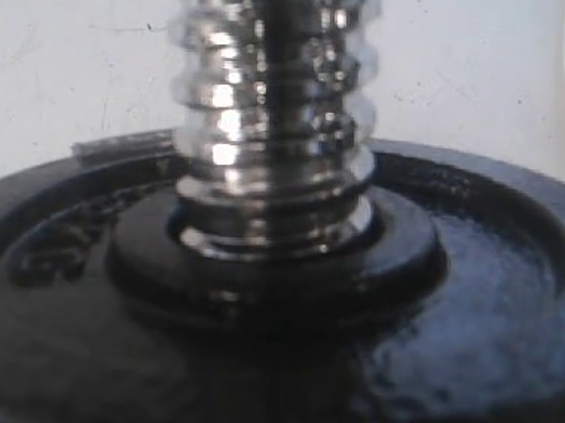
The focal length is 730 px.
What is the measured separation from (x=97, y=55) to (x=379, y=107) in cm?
10.0

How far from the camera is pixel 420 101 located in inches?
9.10

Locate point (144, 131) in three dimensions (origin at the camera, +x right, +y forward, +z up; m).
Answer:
(-0.046, 0.243, 0.027)

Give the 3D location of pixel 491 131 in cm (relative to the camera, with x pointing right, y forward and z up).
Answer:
(6.4, 22.6, 2.5)

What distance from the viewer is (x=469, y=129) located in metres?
0.227

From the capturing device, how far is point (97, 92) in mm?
250

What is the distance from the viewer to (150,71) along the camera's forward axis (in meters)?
0.249

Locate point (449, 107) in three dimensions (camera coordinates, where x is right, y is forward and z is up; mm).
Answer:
(52, 229, 32)

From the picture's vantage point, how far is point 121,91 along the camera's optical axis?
0.817 ft

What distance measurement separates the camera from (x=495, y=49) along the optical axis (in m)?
0.232

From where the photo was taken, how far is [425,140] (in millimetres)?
228

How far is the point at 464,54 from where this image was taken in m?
0.233

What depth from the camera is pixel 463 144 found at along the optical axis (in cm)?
22.6
